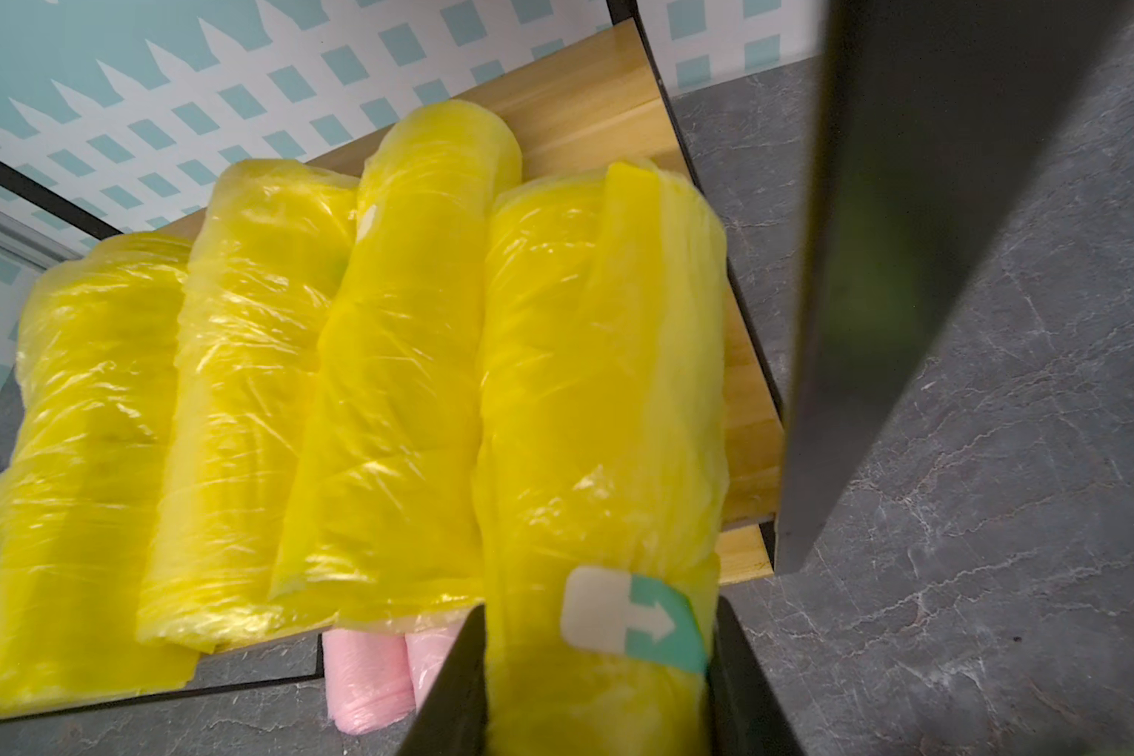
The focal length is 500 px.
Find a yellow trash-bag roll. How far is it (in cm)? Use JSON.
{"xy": [52, 651], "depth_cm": 12.3}
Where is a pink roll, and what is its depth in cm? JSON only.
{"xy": [368, 666], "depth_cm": 26.3}
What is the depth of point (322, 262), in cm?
14.6
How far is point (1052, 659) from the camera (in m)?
0.23
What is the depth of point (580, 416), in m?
0.09
